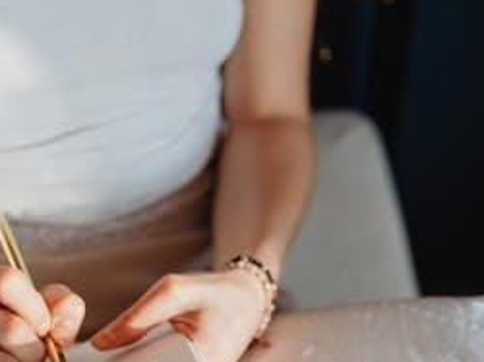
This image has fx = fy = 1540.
Estimate the distance between the camera and the beaded bracelet @ (264, 283). Use a full sentence.
=> From the lens, the beaded bracelet @ (264, 283) is about 98.9cm away.
